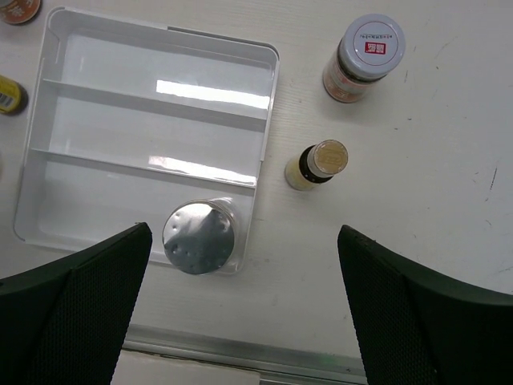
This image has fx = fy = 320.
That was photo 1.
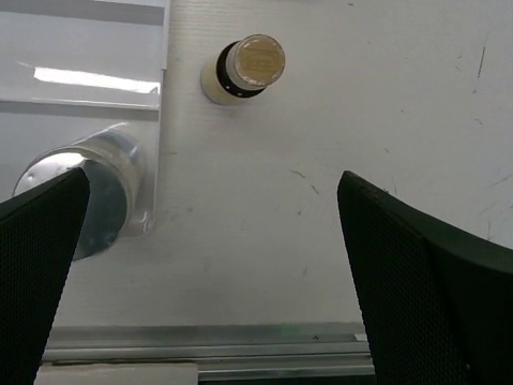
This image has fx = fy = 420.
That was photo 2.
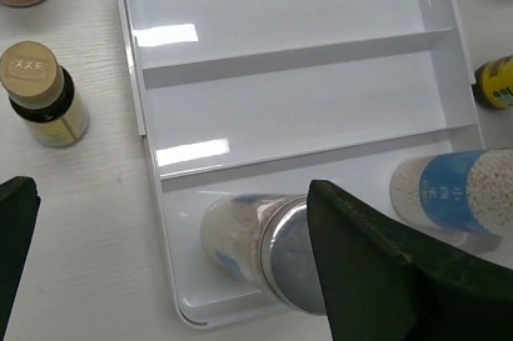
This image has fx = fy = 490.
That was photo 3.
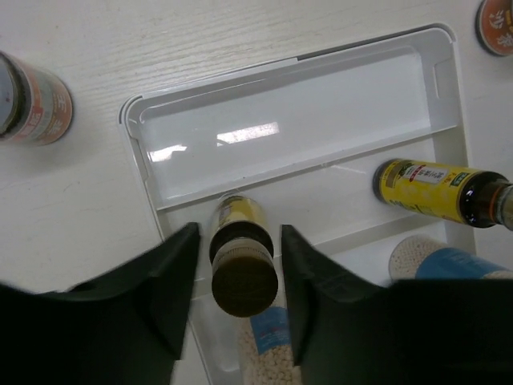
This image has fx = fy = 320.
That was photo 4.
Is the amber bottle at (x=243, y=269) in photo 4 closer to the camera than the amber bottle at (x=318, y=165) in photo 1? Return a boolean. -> true
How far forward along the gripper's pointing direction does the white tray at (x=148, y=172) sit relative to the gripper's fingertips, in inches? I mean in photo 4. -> 3.8 inches
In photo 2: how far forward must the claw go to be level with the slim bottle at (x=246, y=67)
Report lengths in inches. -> 3.3 inches
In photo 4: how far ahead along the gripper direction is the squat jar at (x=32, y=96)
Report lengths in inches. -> 3.6 inches
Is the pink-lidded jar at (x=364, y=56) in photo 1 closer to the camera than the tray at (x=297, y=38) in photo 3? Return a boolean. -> true
